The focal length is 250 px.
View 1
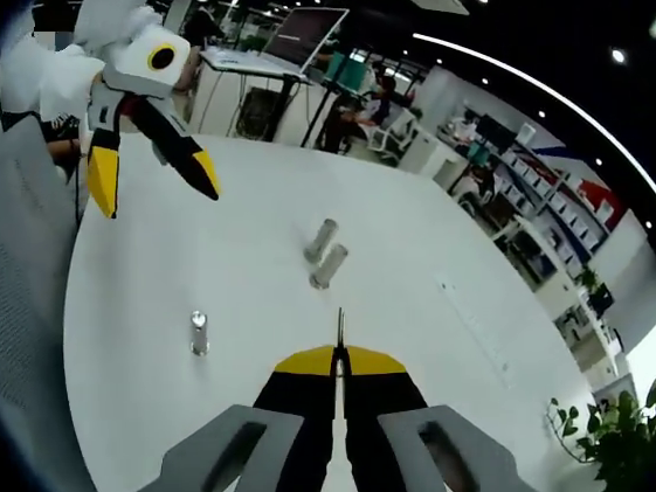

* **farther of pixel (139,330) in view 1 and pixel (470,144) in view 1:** pixel (470,144) in view 1
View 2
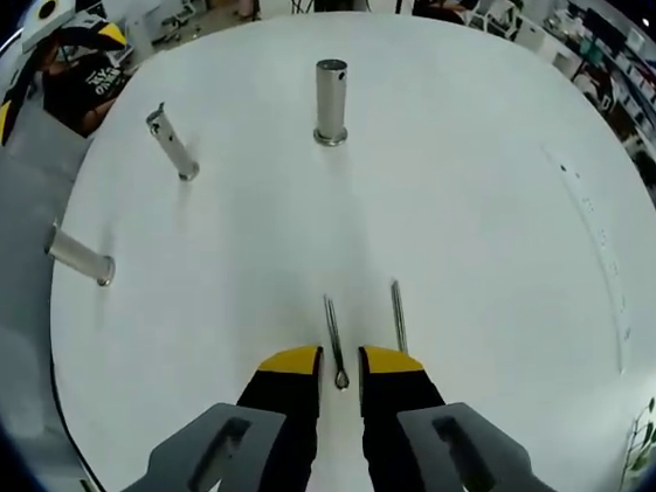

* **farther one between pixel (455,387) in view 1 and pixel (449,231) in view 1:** pixel (449,231) in view 1
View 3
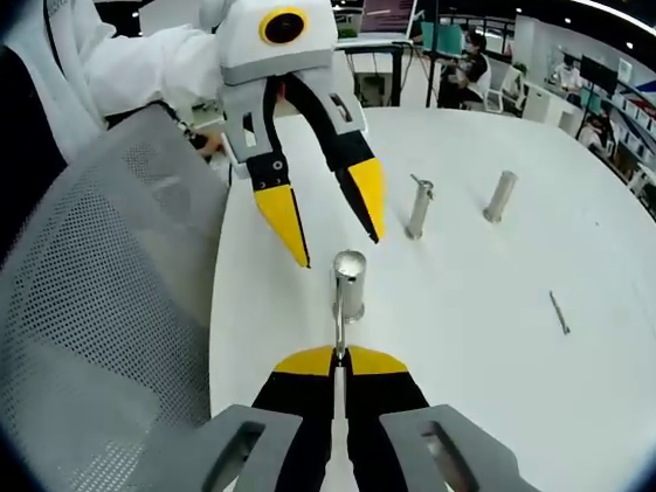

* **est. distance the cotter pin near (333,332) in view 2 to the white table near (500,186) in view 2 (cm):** 17.6
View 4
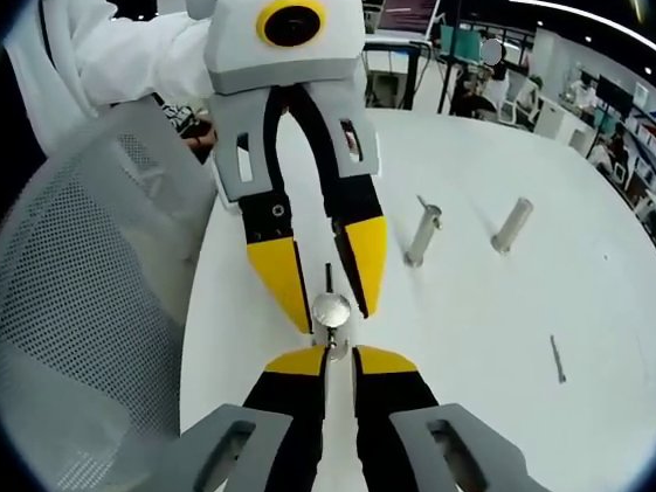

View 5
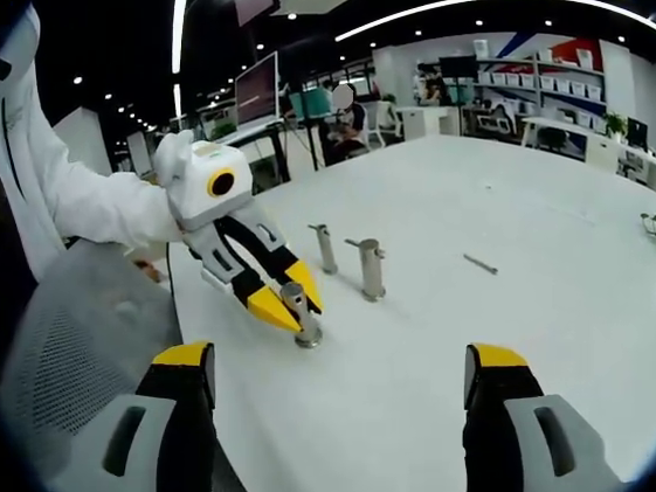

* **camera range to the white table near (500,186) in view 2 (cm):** 17.0
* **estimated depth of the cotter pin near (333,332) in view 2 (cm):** 13.1
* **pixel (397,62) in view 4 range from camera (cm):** 157.3
